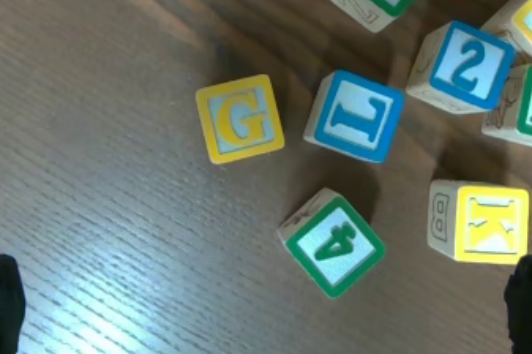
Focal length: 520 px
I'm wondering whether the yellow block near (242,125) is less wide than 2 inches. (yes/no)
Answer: Yes.
